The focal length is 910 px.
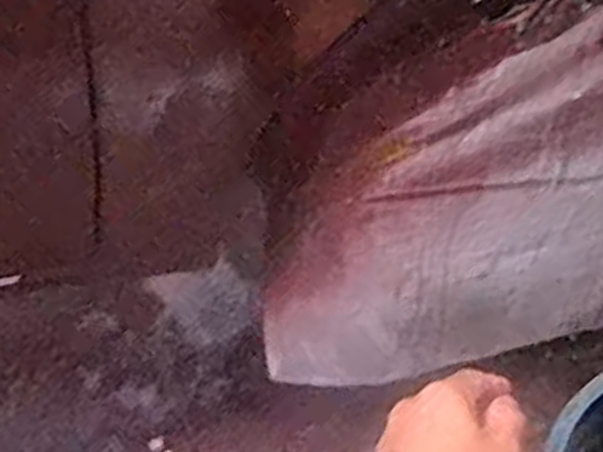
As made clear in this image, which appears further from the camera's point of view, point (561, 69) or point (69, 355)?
point (69, 355)

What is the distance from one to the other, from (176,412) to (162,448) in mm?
41

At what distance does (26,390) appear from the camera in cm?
95.3

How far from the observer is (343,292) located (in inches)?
29.83

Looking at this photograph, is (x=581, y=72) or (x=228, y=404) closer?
(x=581, y=72)

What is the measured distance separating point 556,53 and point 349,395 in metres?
0.470

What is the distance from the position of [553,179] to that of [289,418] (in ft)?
1.329

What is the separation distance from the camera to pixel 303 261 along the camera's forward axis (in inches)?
28.52

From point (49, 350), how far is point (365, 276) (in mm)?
415

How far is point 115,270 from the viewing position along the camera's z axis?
1037mm

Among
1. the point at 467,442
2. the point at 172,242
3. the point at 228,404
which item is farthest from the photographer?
the point at 228,404

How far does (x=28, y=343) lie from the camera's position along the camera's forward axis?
0.979m

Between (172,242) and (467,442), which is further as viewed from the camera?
(172,242)

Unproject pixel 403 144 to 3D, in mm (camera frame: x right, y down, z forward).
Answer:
(68, -54, 607)

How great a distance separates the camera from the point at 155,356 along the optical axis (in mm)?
988

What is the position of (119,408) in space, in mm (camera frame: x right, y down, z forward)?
(-192, 193, 953)

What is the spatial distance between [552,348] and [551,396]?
0.166ft

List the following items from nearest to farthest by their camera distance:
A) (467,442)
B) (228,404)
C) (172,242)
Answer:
1. (467,442)
2. (172,242)
3. (228,404)

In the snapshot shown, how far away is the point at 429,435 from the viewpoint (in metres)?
0.538

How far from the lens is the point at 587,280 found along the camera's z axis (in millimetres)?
812

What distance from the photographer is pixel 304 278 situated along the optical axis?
0.741m

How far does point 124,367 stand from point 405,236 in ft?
1.371

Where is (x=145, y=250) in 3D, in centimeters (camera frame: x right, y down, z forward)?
(-12.9, 2.0, 75.2)
